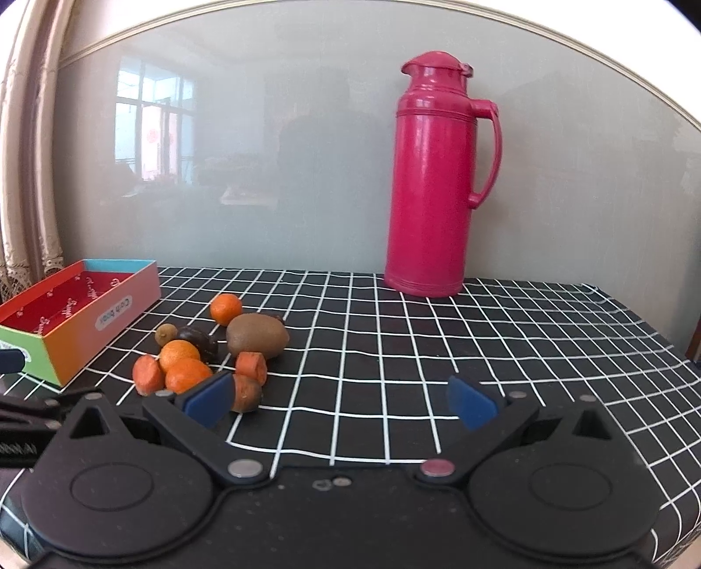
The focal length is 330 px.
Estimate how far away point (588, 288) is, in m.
0.56
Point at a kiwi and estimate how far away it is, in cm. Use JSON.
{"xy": [254, 331], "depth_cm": 30.2}
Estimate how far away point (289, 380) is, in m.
0.29
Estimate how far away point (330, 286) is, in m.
0.51
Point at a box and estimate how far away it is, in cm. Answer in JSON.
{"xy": [88, 307], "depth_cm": 27.3}
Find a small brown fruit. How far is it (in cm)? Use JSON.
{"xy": [249, 394], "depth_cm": 23.8}
